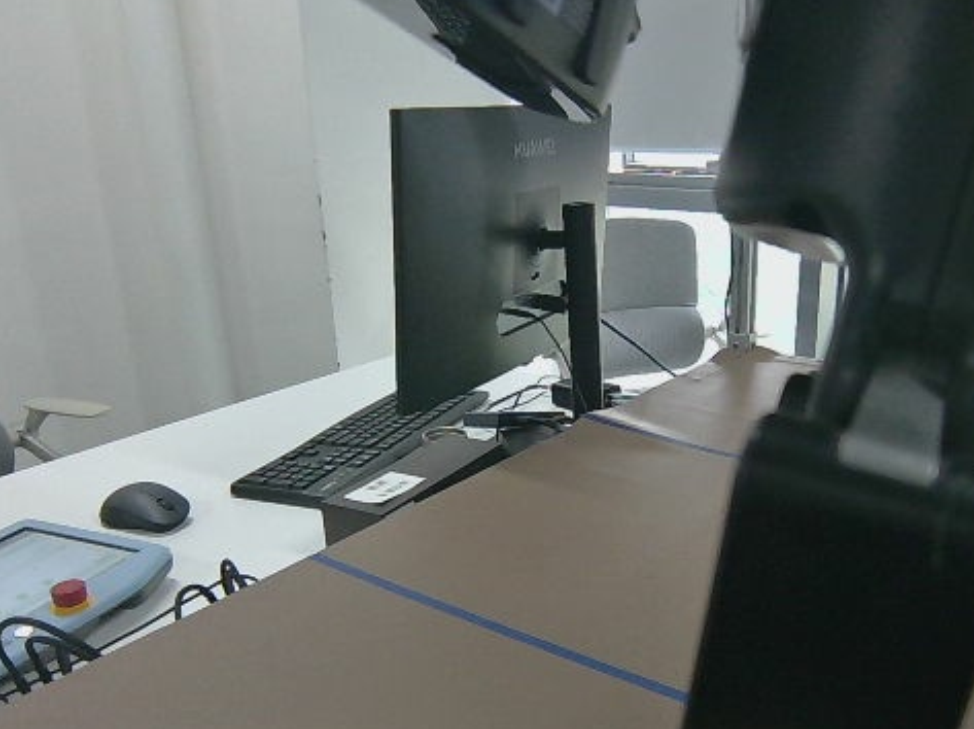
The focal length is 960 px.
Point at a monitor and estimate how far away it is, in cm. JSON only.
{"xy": [482, 178], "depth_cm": 106.6}
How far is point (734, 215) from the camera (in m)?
0.15
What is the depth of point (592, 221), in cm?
117.6
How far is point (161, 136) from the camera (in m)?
2.38
